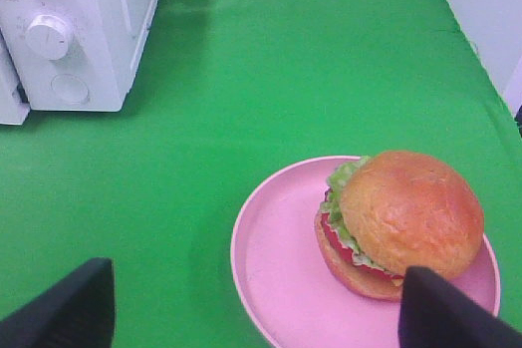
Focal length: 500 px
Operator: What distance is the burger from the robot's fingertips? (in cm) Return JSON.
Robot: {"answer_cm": 22.7}
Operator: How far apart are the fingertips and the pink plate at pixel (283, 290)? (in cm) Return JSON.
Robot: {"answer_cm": 27.0}
